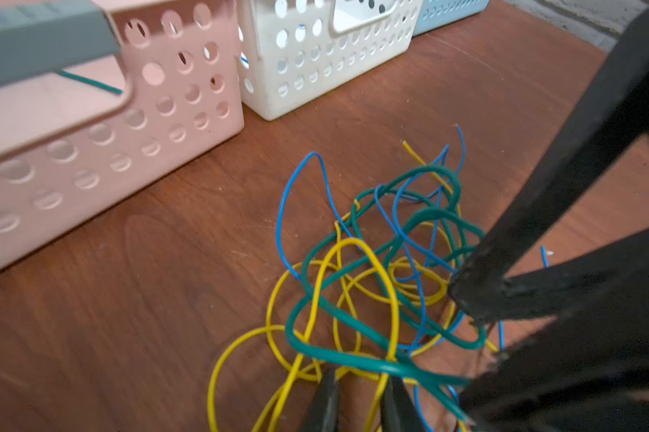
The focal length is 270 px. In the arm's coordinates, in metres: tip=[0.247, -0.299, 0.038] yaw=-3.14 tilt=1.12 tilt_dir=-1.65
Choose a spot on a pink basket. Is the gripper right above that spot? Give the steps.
Pink basket: pixel (76, 145)
Going straight down, the gripper lands at: (353, 384)
Offset right in the picture ≈ -0.119 m
Offset up in the picture ≈ 0.072 m
Picture right, in the arm's axes = (cos(yaw), sin(yaw)) = (cos(-3.14), sin(-3.14)) = (-1.000, -0.002)
Picture up, in the arm's axes = (-sin(yaw), cos(yaw)) = (0.002, -1.000)
Move = offset right · picture right + offset up · picture up = -0.119 · (-1.000, -0.002) + 0.072 · (0.002, -1.000) = (0.119, -0.072) m
Target = tip + move = (0.247, -0.299) + (0.119, -0.072) = (0.366, -0.371) m
Length of the move = √(0.119² + (-0.072)²) = 0.139 m
Lined up (within 0.02 m)? 0.139 ≥ 0.02, so no
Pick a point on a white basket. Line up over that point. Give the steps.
White basket: pixel (315, 38)
Going straight down, the gripper lands at: (353, 384)
Offset right in the picture ≈ -0.034 m
Offset up in the picture ≈ 0.179 m
Picture right, in the arm's axes = (cos(yaw), sin(yaw)) = (cos(-3.14), sin(-3.14)) = (-1.000, -0.002)
Picture up, in the arm's axes = (-sin(yaw), cos(yaw)) = (0.002, -1.000)
Move = offset right · picture right + offset up · picture up = -0.034 · (-1.000, -0.002) + 0.179 · (0.002, -1.000) = (0.034, -0.179) m
Target = tip + move = (0.247, -0.299) + (0.034, -0.179) = (0.281, -0.478) m
Length of the move = √(0.034² + (-0.179)²) = 0.182 m
Lined up to begin with (within 0.02 m)? 0.182 ≥ 0.02, so no
